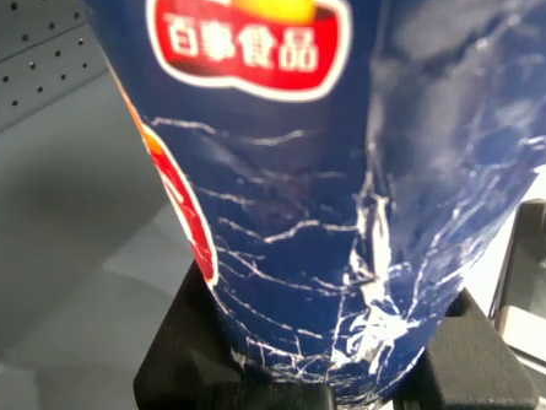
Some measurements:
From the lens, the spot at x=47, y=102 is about 36 cm away.
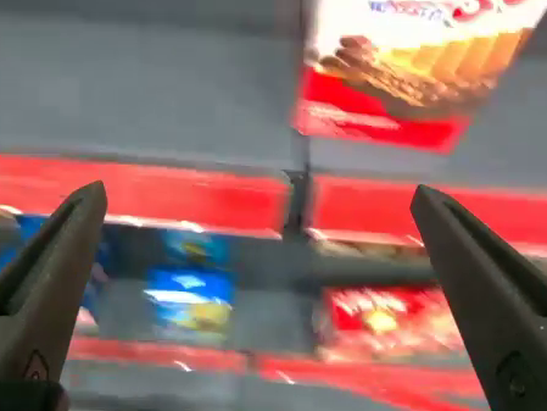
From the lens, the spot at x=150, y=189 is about 25 cm away.
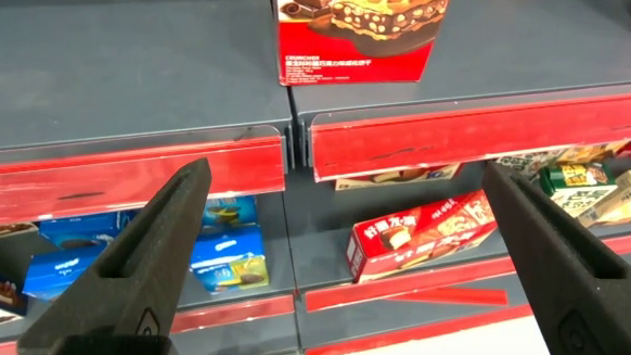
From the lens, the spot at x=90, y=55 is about 26 cm away.
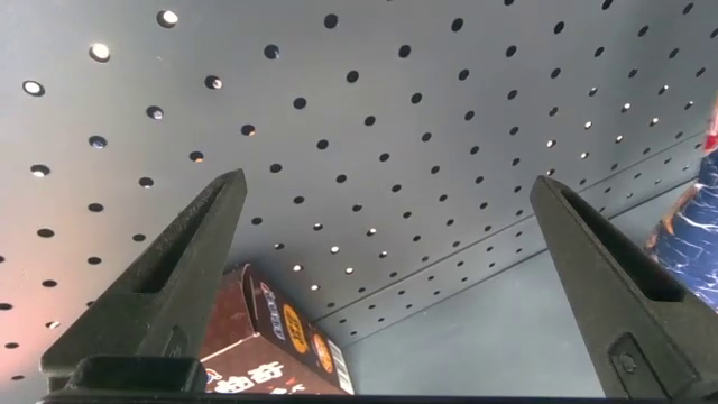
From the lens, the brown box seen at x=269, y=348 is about 18 cm away.
